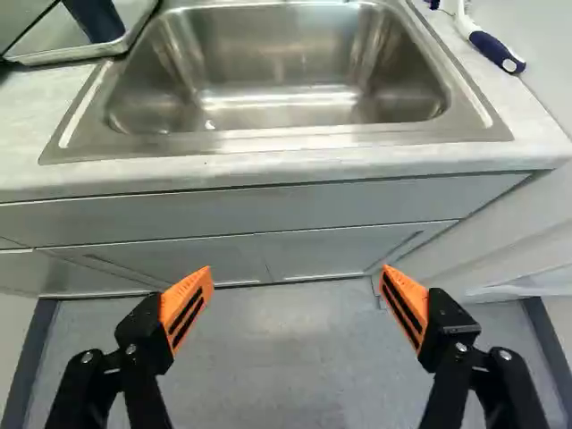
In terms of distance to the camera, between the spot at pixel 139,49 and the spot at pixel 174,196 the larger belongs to the spot at pixel 139,49.
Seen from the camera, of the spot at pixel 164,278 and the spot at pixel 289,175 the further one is the spot at pixel 164,278.
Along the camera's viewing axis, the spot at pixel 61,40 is 40 centimeters out.
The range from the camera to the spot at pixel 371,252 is 66 centimeters.
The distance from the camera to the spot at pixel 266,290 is 101 centimeters.
